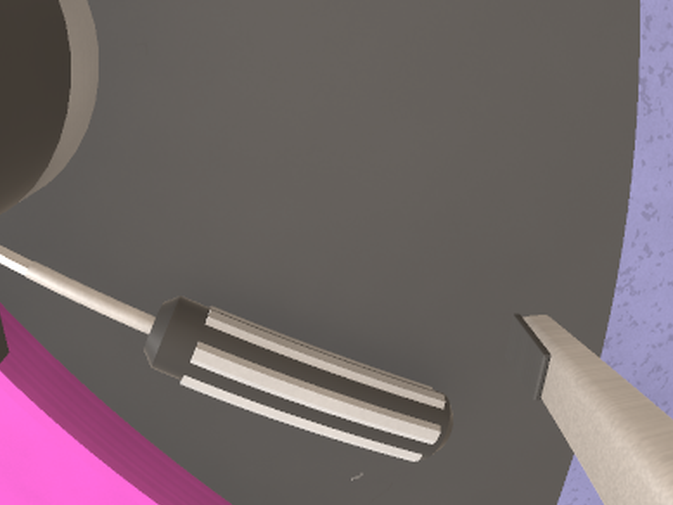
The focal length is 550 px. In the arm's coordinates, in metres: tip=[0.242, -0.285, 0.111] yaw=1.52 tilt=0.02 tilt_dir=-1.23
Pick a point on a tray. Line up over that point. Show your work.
Tray: pixel (21, 500)
Where the gripper would land: (256, 296)
Offset right in the image ≈ -0.080 m
Offset up in the image ≈ -0.079 m
Image right, in the arm's axes = (cos(yaw), sin(yaw)) = (cos(1.52), sin(1.52)) = (0.051, 0.999)
Image up, in the arm's axes = (-sin(yaw), cos(yaw)) = (-0.999, 0.051)
Move = offset right * image right + offset up * image up = -0.080 * (0.051, 0.999) + (-0.079) * (-0.999, 0.051) = (0.075, -0.084) m
Target = tip + move = (0.242, -0.285) + (0.075, -0.084) = (0.317, -0.369) m
Length of the move = sqrt(0.075^2 + (-0.084)^2) = 0.113 m
Lined up before moving (within 0.02 m)? 0.113 >= 0.02, so no
